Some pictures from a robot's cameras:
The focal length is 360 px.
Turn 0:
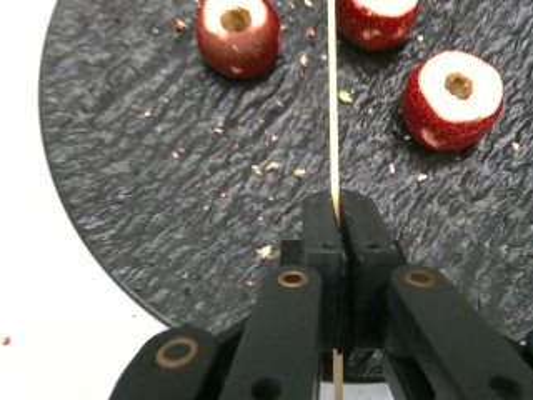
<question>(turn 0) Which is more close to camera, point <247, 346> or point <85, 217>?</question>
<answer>point <247, 346></answer>
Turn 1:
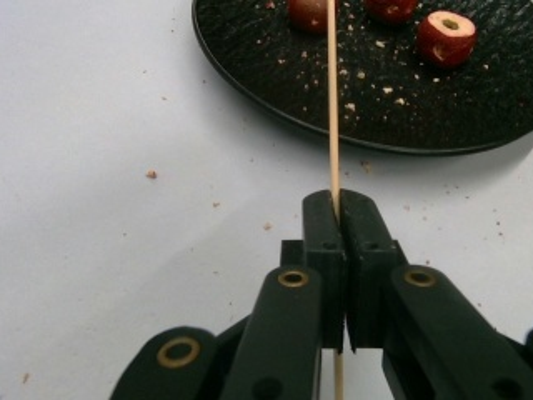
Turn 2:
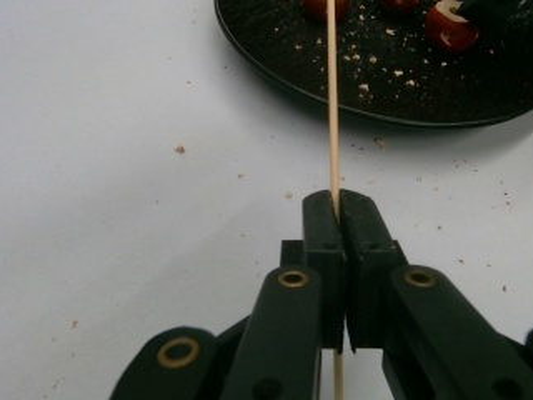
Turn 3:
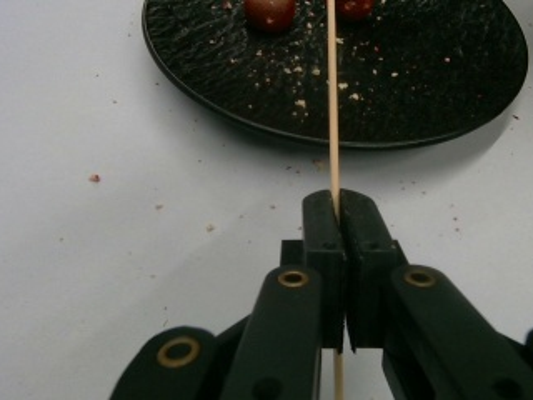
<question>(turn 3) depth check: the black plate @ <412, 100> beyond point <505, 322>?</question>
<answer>yes</answer>
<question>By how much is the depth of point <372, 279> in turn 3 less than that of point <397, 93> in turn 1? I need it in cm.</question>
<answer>10.8 centimetres</answer>
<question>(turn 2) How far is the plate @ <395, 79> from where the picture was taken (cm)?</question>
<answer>19.0 centimetres</answer>
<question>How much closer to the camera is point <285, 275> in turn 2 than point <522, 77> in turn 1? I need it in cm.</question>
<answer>11.2 centimetres</answer>
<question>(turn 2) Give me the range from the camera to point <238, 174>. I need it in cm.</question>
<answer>16.7 centimetres</answer>
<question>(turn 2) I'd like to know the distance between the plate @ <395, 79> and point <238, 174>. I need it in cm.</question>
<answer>10.0 centimetres</answer>
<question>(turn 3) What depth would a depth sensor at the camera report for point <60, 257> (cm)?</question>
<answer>14.2 centimetres</answer>
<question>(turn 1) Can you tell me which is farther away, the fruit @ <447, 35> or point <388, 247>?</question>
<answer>the fruit @ <447, 35></answer>
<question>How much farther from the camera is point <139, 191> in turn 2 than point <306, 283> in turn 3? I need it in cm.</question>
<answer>9.3 centimetres</answer>
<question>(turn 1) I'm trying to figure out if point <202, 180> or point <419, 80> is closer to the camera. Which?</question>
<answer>point <202, 180></answer>
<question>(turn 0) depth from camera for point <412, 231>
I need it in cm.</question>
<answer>11.5 centimetres</answer>
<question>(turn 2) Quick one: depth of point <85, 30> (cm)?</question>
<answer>22.3 centimetres</answer>
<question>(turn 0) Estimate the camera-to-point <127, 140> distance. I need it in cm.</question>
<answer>12.7 centimetres</answer>
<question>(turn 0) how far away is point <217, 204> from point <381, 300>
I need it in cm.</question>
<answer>6.6 centimetres</answer>
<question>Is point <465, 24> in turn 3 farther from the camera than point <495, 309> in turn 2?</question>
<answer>yes</answer>
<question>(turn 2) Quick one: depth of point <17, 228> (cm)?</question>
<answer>15.2 centimetres</answer>
